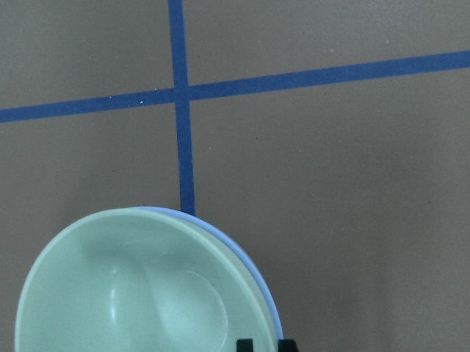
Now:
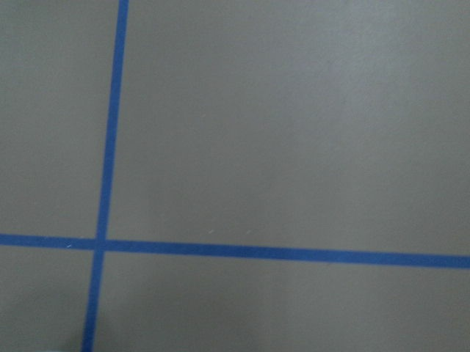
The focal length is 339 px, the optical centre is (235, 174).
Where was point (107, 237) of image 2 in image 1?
[189, 83]
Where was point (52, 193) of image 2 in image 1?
[111, 41]
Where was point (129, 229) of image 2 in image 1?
[217, 68]
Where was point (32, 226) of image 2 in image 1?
[92, 86]
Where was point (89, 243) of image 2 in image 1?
[167, 94]
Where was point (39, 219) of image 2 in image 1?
[99, 76]
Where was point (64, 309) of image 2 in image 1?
[148, 180]
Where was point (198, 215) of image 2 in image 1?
[309, 33]
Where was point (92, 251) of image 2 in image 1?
[173, 103]
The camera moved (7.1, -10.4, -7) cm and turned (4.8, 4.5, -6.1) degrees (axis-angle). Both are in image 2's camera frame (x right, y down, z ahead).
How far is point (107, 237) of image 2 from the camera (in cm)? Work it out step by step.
In image 1: (189, 83)
Lens distortion: small
Without the rotation = (189, 83) rotated by (-4.8, -4.5, 6.1) degrees = (171, 106)
Disparity in y = 106 - 237 = -131 px
Pixels from centre = 106 - 174 = -68 px
Depth = (focal length · move down - pixels from centre · move ahead) / disparity = (339 · (-10.4) - (-68) · (-7)) / (-131) = (-3525.6 - 476) / (-131) = -4001.6 / (-131) = 30.5 cm
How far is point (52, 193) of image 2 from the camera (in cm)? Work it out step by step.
In image 1: (111, 41)
Lens distortion: small
Without the rotation = (111, 41) rotated by (-4.8, -4.5, 6.1) degrees = (98, 56)
Disparity in y = 56 - 193 = -137 px
Pixels from centre = 56 - 174 = -118 px
Depth = (focal length · move down - pixels from centre · move ahead) / disparity = (339 · (-10.4) - (-118) · (-7)) / (-137) = (-3525.6 - 826) / (-137) = -4351.6 / (-137) = 31.8 cm
